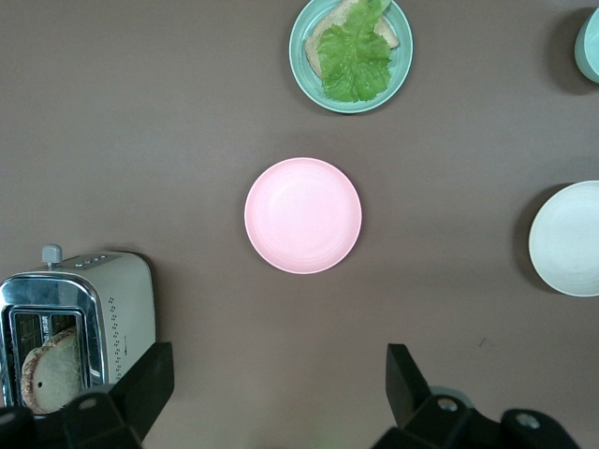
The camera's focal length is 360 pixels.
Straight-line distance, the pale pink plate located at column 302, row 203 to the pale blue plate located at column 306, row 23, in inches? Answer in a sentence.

The vector from the pale pink plate located at column 302, row 203 to the pale blue plate located at column 306, row 23 has a length of 11.4 inches.

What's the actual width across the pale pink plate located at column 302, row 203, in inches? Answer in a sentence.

The pale pink plate located at column 302, row 203 measures 7.8 inches across.

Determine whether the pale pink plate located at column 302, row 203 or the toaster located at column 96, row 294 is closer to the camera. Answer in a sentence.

Between the pale pink plate located at column 302, row 203 and the toaster located at column 96, row 294, the one more in the foreground is the toaster.

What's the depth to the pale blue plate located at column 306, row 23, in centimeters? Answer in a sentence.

Measured from the camera, the pale blue plate located at column 306, row 23 is 58.1 centimeters away.

